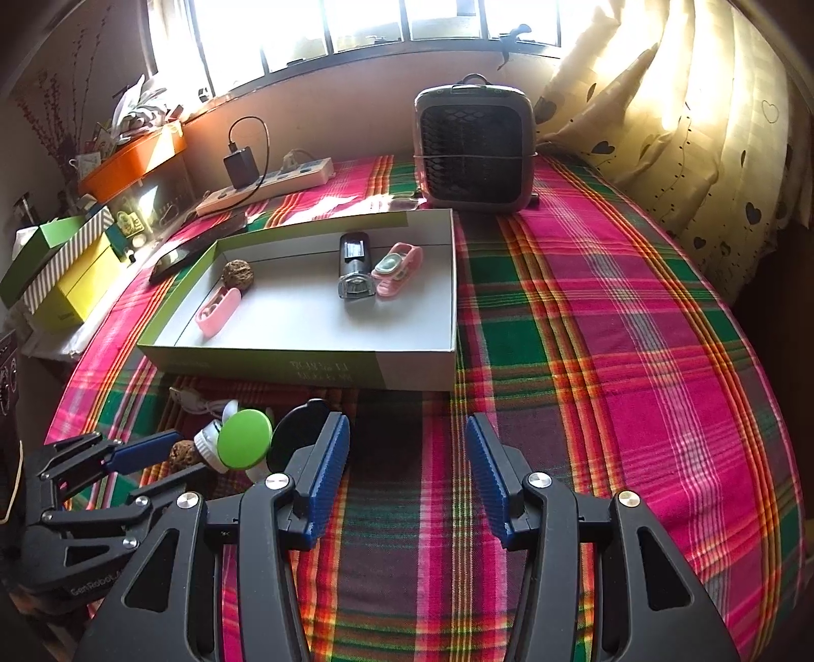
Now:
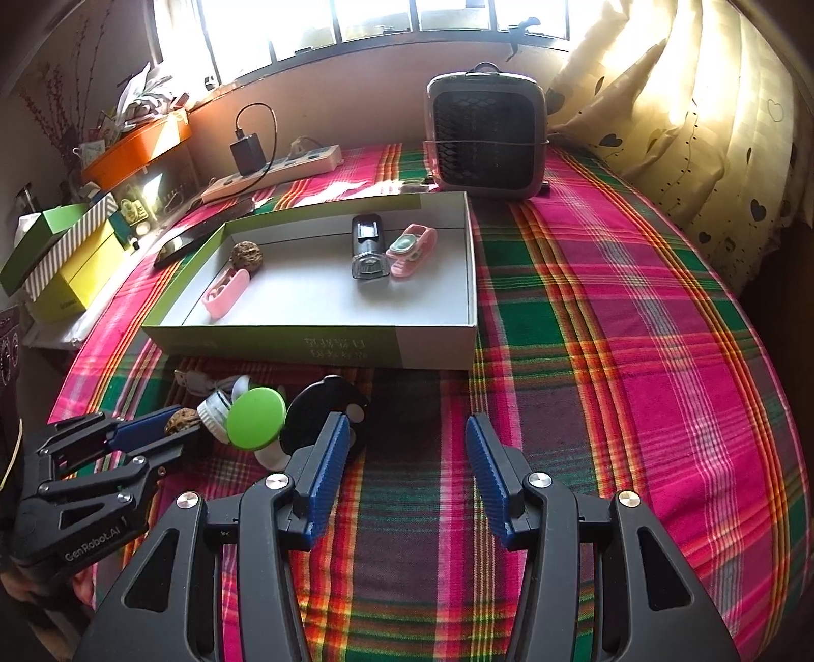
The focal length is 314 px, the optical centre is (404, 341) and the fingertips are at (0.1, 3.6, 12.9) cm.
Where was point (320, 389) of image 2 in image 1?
[305, 412]
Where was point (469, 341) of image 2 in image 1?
[449, 365]
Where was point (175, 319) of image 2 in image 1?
[169, 337]
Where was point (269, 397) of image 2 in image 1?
[257, 420]
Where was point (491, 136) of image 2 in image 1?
[478, 150]
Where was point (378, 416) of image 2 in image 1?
[363, 436]
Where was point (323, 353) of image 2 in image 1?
[309, 375]
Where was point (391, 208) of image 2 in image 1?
[378, 225]
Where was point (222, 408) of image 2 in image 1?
[216, 436]
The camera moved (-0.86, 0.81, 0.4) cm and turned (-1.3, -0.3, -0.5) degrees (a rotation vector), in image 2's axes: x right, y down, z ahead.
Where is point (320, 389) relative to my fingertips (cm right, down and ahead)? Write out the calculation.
Match in image 1: (305, 412)
Lens distortion: too large to triangulate
Depth by eye ≈ 13.5 cm
Right of the camera = (x - centre x) * depth / focal length = (320 - 404) * 13.5 / 314 = -3.6 cm
Down from the camera = (y - centre y) * depth / focal length = (389 - 341) * 13.5 / 314 = 2.1 cm
Offset = (right, down, depth) - fingertips = (-3.6, 2.1, 13.5) - (0.1, 3.6, 12.9) = (-3.7, -1.5, 0.6) cm
Would the fingertips close on that exact spot? maybe
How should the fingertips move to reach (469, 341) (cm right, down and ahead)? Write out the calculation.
Match in image 1: (449, 365)
Lens distortion: small
Without the rotation = (449, 365) rotated by (1.3, 0.3, 0.5) degrees = (450, 358)
Disparity in x = 450 - 469 = -19 px
Pixels from centre = 450 - 404 = 46 px
Depth = (focal length * move right - pixels from centre * move ahead) / disparity = (314 * (-0.86) - 46 * 0.4) / (-19) = (-270.04 - 18.4) / (-19) = -288.44 / (-19) = 15.2 cm
Right of the camera = (x - centre x) * depth / focal length = (469 - 404) * 15.2 / 314 = 3.1 cm
Down from the camera = (y - centre y) * depth / focal length = (341 - 341) * 15.2 / 314 = 0.0 cm
Offset = (right, down, depth) - fingertips = (3.1, 0.0, 15.2) - (0.1, 3.6, 12.9) = (3.0, -3.6, 2.3) cm
Would the fingertips close on that exact spot? no
